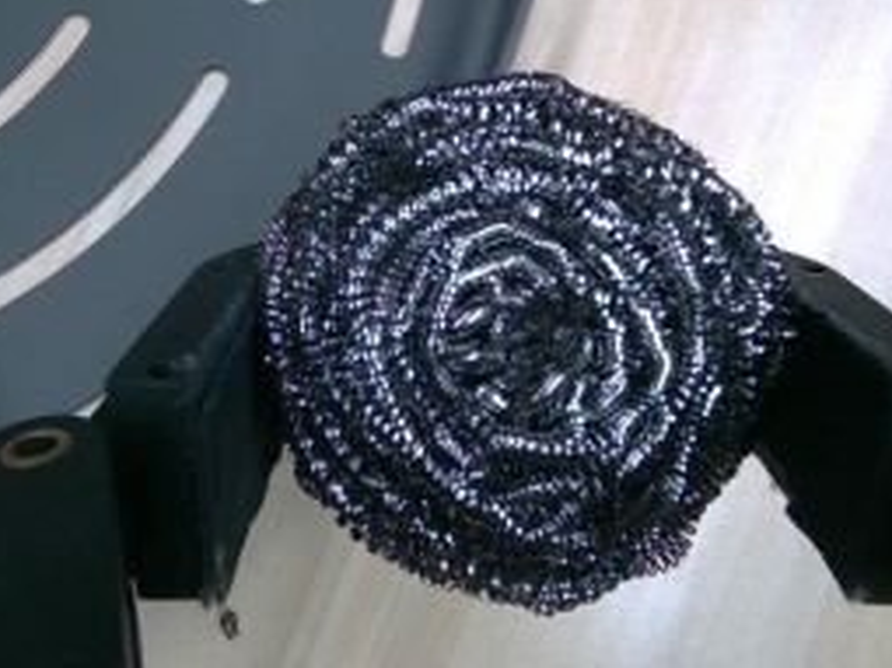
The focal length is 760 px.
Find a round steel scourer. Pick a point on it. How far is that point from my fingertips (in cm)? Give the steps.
Where the fingertips would meet: pixel (505, 299), depth ≈ 11.4 cm
Round steel scourer: pixel (526, 274), depth ≈ 7.8 cm
Ahead = object depth − fingertip depth = 7.8 − 11.4 = -3.6 cm
Right of the fingertips ≈ -0.1 cm
Down from the fingertips ≈ -0.5 cm
Distance = √(ahead² + right² + down²) = √((-3.6)² + (-0.1)² + (-0.5)²) = 3.6 cm
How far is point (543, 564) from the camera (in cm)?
7.9
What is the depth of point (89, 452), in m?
0.07
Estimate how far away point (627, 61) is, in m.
0.21
